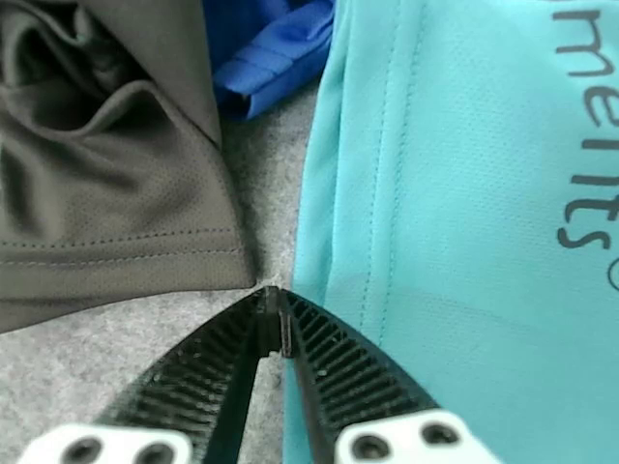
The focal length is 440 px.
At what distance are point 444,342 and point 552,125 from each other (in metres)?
0.062

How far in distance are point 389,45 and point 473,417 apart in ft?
0.332

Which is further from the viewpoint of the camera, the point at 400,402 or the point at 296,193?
the point at 296,193

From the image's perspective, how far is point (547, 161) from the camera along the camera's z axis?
0.363 ft

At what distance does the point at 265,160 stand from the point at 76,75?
5.5 centimetres

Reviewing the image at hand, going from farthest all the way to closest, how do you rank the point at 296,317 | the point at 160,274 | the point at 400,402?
the point at 160,274 → the point at 296,317 → the point at 400,402

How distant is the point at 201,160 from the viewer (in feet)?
0.391

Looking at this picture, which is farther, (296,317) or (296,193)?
(296,193)

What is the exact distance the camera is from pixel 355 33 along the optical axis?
0.367ft

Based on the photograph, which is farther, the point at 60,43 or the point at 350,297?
the point at 350,297

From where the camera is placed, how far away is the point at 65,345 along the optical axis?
0.477 ft

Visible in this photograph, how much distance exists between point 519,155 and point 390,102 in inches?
1.38

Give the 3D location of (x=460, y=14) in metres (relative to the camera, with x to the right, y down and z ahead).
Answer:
(0.040, -0.052, 0.109)

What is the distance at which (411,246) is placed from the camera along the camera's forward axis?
11.9cm

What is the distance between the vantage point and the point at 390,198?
0.117 meters

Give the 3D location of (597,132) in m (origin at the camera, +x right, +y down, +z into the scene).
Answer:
(0.073, -0.023, 0.108)

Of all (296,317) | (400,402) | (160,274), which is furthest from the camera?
(160,274)

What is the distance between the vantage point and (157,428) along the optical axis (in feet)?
0.254

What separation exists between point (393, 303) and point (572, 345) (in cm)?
4.7

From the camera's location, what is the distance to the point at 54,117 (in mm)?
102

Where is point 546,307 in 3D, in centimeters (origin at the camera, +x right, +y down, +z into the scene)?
(6.5, 2.1, 11.7)

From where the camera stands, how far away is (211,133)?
11.5 centimetres

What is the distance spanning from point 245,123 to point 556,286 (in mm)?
99
